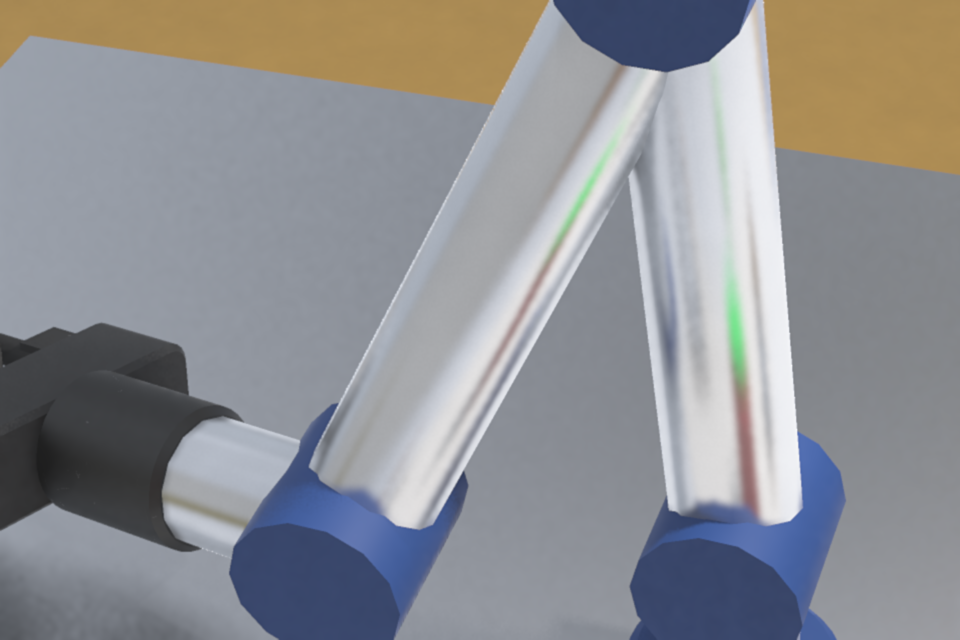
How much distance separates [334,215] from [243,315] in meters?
0.092

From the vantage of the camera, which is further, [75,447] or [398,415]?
[75,447]

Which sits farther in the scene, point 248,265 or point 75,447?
point 248,265

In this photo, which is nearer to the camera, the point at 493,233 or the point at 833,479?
the point at 493,233

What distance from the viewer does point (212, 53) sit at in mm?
3048

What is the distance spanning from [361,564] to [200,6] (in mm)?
2401

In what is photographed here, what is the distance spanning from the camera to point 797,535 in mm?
864

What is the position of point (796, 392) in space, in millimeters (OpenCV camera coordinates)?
(147, 34, 1106)

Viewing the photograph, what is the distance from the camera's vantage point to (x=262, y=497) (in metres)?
0.853

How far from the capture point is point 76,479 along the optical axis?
0.901 m

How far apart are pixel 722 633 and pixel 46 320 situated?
43.7 centimetres

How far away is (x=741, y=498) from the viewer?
84.8 centimetres

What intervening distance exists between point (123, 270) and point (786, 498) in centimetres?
45.7

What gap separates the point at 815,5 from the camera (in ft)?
10.142

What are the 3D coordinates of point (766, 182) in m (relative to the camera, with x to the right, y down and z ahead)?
(0.094, -0.045, 0.782)

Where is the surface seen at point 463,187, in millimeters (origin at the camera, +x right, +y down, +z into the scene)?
(-5, -43, 782)

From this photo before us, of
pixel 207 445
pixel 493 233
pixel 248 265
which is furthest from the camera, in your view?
pixel 248 265

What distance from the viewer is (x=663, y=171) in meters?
0.772

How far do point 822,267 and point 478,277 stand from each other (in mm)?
435

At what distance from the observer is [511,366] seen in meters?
0.805

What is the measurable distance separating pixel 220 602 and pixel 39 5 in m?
2.265

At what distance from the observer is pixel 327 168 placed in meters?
1.266

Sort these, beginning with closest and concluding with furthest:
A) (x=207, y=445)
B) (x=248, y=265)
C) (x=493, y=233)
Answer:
(x=493, y=233)
(x=207, y=445)
(x=248, y=265)
